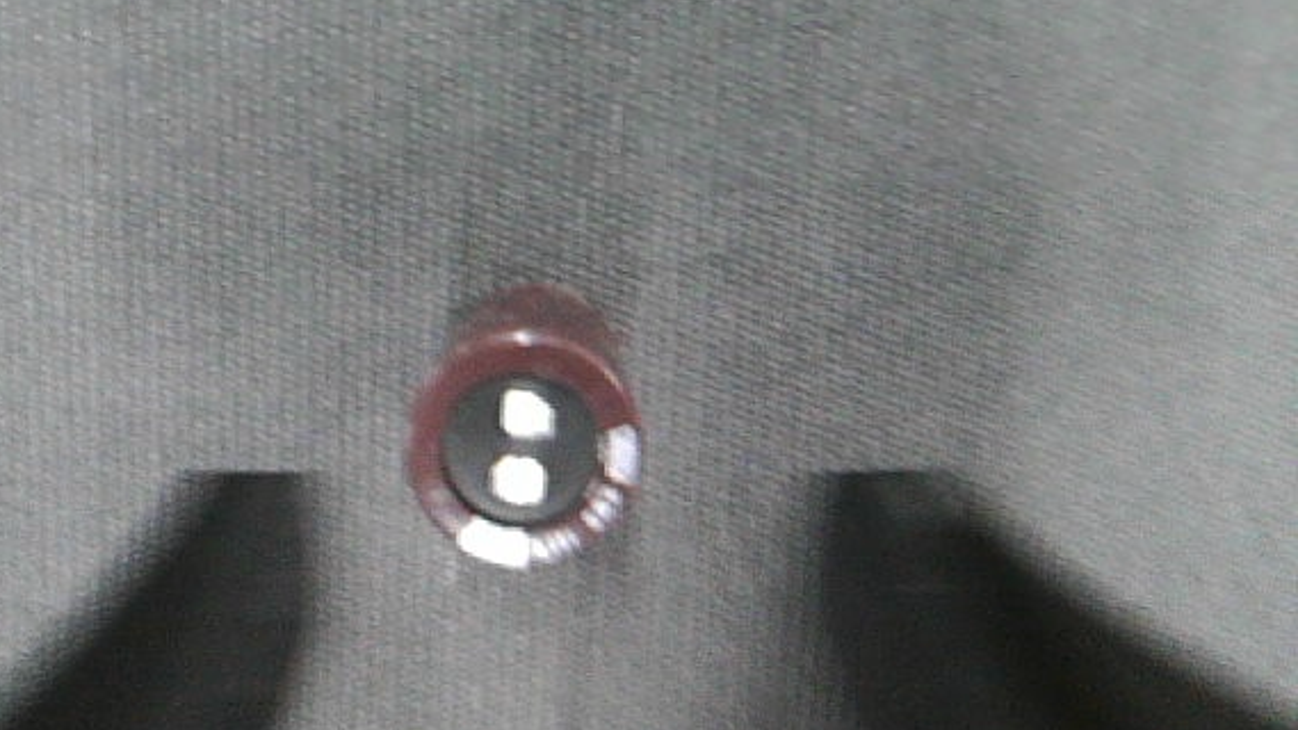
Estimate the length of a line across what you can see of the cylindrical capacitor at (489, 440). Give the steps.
Actual size ≈ 2.8 cm
Edge pixels: (409, 467), (627, 394)
Size in pixels = sqrt((627 - 409)^2 + (467 - 394)^2) = 230 px
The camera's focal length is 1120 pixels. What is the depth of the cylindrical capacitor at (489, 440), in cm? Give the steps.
Distance = focal length * actual size / size in pixels = 1120 * 2.8 / 230 = 13.6 cm
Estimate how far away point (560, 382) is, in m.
0.137
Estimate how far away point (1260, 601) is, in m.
0.186
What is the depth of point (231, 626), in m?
0.093
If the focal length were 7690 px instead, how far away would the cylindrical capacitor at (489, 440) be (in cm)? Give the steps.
Distance = focal length * actual size / size in pixels = 7690 * 2.8 / 230 = 93.6 cm
